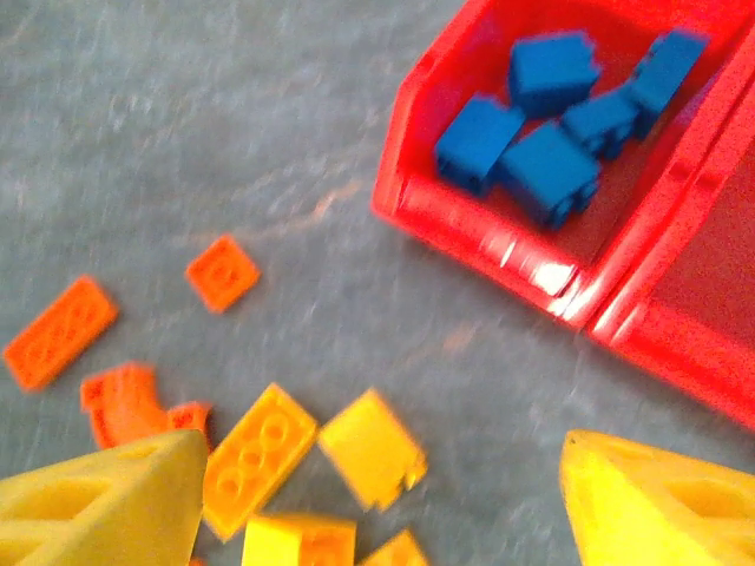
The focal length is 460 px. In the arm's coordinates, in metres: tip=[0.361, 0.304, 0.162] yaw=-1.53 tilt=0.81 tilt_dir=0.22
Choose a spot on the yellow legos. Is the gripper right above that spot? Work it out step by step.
Yellow legos: at (372, 448)
Where the gripper would land: (439, 445)
Gap right in the picture: about -0.027 m
Gap up in the picture: about -0.001 m
Picture right, in the arm's axes = (cos(yaw), sin(yaw)) = (cos(-1.53), sin(-1.53)) = (0.041, -0.999)
Picture up, in the arm's axes = (-sin(yaw), cos(yaw)) = (0.999, 0.041)
Move = gap right * picture right + gap up * picture up = -0.027 * (0.041, -0.999) + (-0.001) * (0.999, 0.041) = (-0.002, 0.027) m
Goal = tip + move = (0.361, 0.304) + (-0.002, 0.027) = (0.359, 0.331) m
Length of the move = sqrt((-0.002)^2 + 0.027^2) = 0.027 m
Lined up (within 0.02 m)? 0.027 >= 0.02, so no
